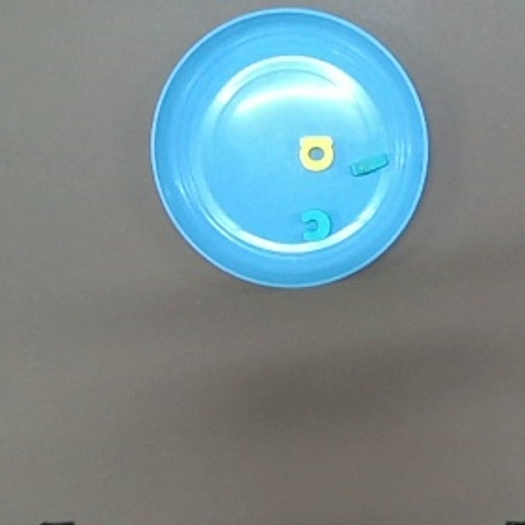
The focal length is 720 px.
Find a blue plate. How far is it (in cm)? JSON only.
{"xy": [237, 146], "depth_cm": 53.1}
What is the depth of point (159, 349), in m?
0.566
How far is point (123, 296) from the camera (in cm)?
55.8
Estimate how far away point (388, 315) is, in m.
0.562
